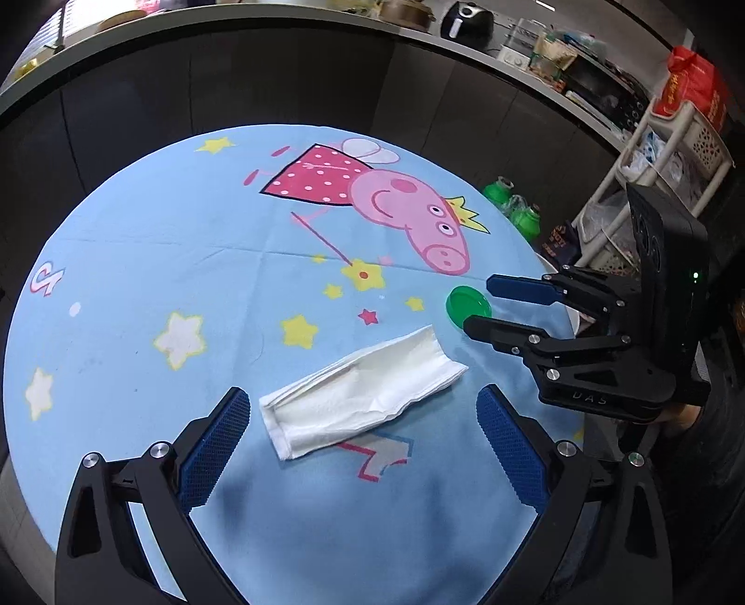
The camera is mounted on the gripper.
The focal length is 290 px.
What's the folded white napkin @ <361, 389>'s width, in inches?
1.6

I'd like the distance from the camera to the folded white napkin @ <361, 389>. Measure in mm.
153

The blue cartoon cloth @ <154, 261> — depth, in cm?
17.3

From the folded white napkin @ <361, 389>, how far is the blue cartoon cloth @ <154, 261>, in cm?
18.0

